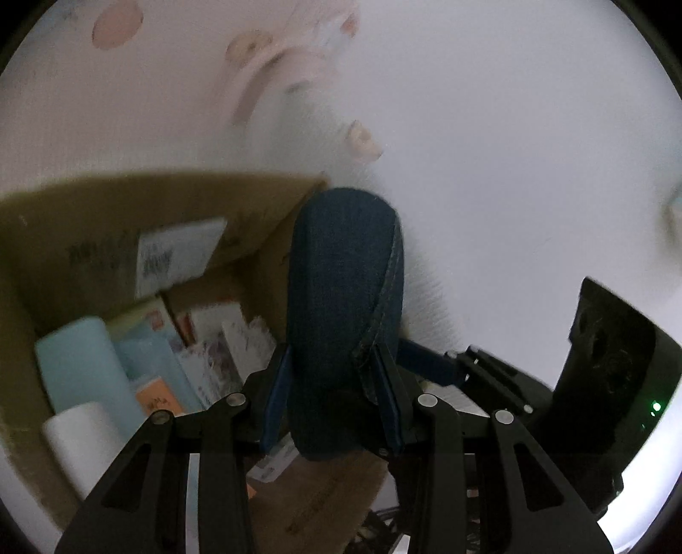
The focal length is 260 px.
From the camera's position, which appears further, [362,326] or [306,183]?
[306,183]

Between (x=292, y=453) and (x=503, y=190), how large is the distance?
1.421ft

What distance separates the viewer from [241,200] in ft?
0.663

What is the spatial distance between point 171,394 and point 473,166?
44.4 cm

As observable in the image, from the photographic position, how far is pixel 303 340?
0.403 feet

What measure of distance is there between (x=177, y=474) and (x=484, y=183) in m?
0.429

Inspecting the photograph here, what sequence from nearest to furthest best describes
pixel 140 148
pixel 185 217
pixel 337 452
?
pixel 337 452 → pixel 185 217 → pixel 140 148

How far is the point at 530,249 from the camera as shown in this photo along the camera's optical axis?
31.2 cm

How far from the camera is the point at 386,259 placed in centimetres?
13.3

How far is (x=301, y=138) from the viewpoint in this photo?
30.6 cm

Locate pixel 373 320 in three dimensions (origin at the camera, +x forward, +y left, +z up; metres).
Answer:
(0.126, -0.017, -0.017)

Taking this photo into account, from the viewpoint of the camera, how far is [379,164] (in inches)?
12.32

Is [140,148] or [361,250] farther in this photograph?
[140,148]

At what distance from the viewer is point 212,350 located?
27.8cm

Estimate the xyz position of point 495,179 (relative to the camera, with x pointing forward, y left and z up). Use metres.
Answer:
(0.313, -0.233, 0.156)

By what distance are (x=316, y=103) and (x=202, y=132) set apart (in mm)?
179

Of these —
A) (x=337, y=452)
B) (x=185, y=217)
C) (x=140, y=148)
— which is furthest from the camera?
(x=140, y=148)

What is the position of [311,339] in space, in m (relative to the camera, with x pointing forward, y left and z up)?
(0.121, 0.012, -0.025)

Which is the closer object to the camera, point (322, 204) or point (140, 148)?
point (322, 204)

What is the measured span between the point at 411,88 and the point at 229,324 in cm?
44.5

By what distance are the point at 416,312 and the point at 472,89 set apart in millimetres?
358

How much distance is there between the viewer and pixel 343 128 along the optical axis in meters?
0.297

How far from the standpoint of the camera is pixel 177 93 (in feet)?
0.797
